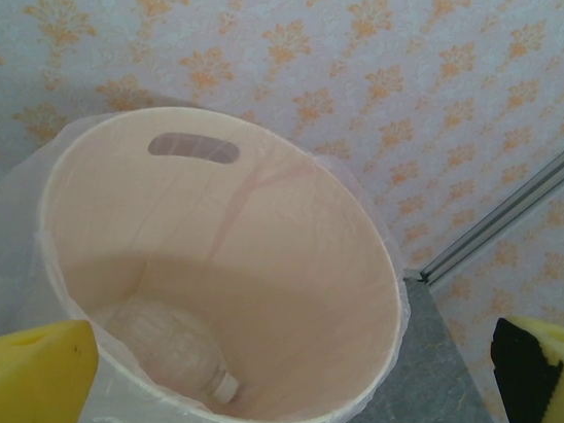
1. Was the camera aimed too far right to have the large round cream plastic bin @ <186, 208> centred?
Yes.
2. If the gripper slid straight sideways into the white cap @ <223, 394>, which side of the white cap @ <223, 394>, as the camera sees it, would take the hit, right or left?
Right.
